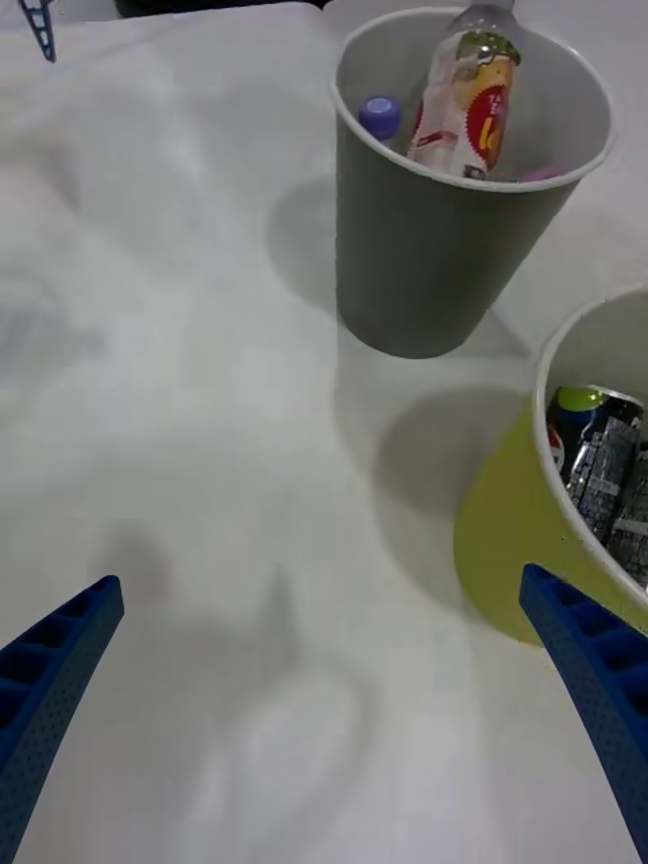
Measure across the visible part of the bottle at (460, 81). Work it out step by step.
Real size ≈ 5.7 cm
Edge pixels: (430, 74), (508, 94)
Apparent size = sqrt((508 - 430)^2 + (94 - 74)^2) = 81 px
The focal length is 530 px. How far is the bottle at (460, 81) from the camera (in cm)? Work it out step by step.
Distance = focal length * real size / apparent size = 530 * 5.7 / 81 = 37.3 cm
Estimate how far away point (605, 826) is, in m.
0.38
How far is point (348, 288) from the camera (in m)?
0.50
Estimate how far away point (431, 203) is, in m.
0.34
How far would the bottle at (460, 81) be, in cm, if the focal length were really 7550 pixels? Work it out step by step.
Distance = focal length * real size / apparent size = 7550 * 5.7 / 81 = 531.3 cm
